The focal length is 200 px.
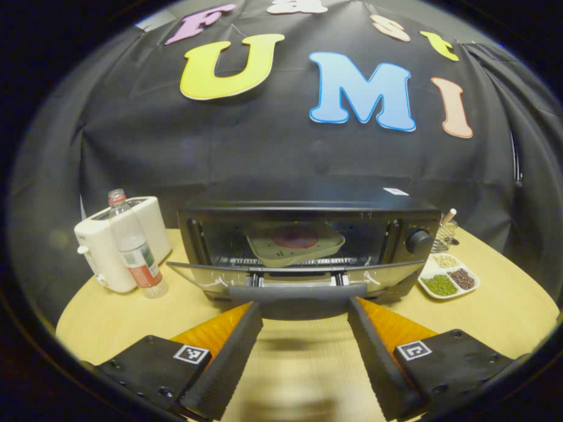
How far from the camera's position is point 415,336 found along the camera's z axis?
6.6cm

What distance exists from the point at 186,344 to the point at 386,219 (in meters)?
0.244

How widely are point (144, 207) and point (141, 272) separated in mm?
175

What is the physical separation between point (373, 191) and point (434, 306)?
27.1 centimetres

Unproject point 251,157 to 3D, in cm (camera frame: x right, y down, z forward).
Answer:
(-9.3, -18.2, 57.1)

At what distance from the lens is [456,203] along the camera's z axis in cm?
55.5

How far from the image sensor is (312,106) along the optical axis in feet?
1.698

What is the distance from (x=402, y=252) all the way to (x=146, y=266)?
43.2cm

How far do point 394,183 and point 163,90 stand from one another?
0.876 meters

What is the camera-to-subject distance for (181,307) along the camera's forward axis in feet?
0.967

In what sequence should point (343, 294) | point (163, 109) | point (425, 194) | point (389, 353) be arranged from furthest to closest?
point (425, 194) > point (163, 109) > point (343, 294) > point (389, 353)

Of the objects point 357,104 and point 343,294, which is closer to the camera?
point 343,294

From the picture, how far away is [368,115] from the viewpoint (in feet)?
1.663

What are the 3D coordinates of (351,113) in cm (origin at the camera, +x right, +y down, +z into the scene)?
(20.9, -34.6, 51.2)

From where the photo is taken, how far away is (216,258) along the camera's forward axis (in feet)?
1.050

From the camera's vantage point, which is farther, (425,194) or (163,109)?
(425,194)

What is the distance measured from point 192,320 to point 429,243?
39.8 cm

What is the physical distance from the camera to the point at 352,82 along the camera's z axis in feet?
1.573

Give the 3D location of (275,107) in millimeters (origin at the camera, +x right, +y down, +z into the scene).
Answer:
(-25, -353, 521)

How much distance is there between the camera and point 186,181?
58.5 cm

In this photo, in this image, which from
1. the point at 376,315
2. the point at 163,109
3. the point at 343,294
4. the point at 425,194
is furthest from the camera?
the point at 425,194

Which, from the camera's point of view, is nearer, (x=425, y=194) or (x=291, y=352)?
(x=291, y=352)

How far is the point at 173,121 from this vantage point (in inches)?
20.04
